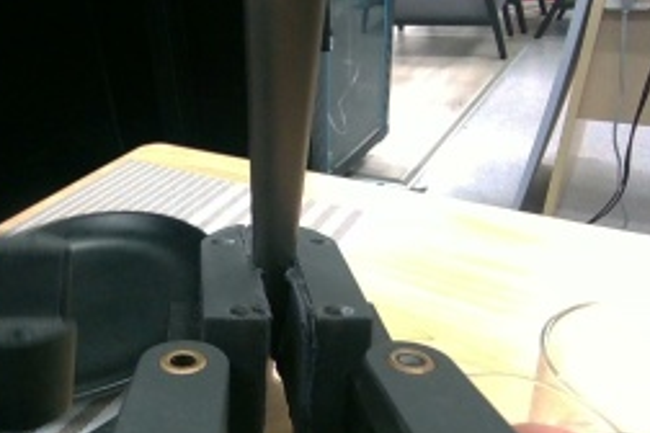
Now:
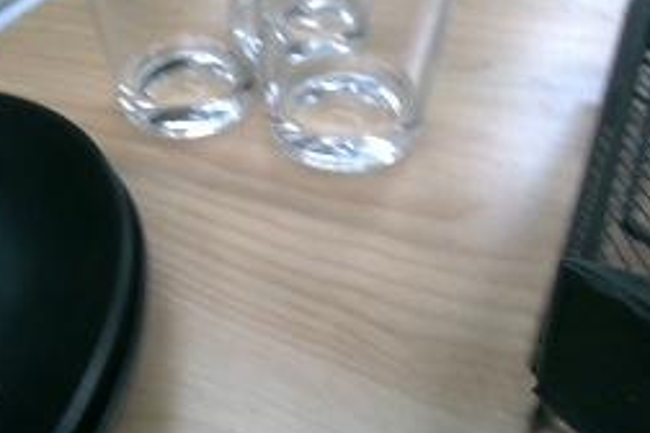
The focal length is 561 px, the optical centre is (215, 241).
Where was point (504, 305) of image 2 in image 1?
out of view
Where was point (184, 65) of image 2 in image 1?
out of view
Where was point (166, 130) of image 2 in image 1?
out of view
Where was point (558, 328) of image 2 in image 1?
on the gripper
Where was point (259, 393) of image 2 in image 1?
out of view
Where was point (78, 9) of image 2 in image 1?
hidden
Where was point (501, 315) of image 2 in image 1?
out of view
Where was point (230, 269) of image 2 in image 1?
out of view
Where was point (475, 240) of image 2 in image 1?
out of view
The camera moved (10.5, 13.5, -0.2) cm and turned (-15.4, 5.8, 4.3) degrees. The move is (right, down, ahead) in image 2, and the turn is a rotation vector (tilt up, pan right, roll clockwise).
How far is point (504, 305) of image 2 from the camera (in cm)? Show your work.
Match in image 1: out of view, so can't triangulate
Depth ~ 17.4 cm
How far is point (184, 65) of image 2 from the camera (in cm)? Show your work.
Match in image 1: out of view, so can't triangulate
Depth ~ 21.9 cm
